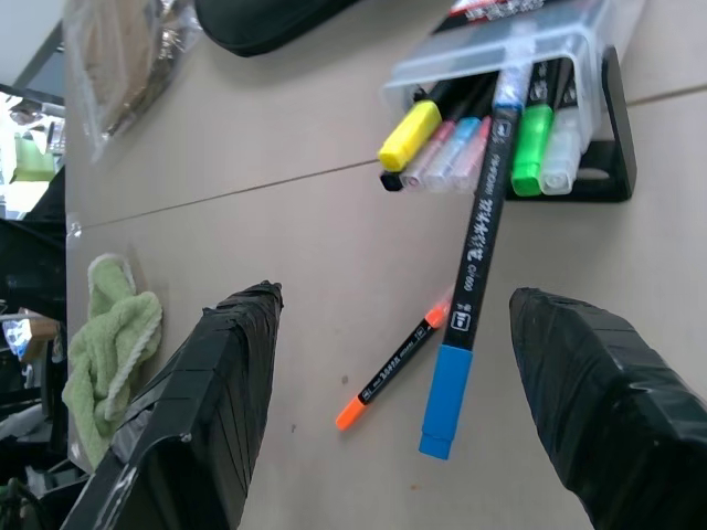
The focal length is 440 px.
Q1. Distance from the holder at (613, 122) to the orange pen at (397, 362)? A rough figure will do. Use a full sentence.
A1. The distance separating the orange pen at (397, 362) and the holder at (613, 122) is roughly 19 cm.

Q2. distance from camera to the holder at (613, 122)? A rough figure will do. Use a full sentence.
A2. From where the picture was taken, the holder at (613, 122) is about 18 cm away.

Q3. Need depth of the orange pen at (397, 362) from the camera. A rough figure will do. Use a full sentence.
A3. The range from the camera to the orange pen at (397, 362) is 29 cm.

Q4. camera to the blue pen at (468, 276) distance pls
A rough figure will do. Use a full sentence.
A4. Seen from the camera, the blue pen at (468, 276) lies at a depth of 15 cm.

